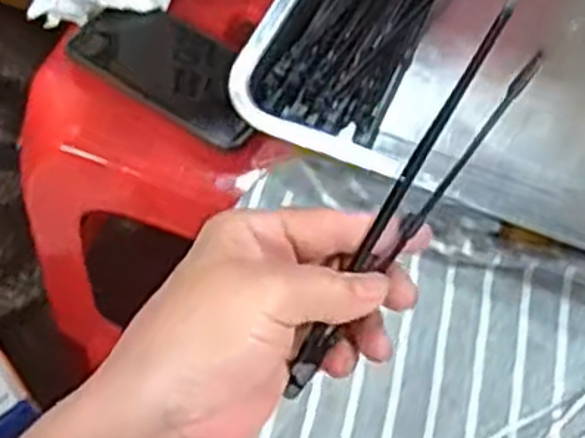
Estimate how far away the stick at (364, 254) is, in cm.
36.5
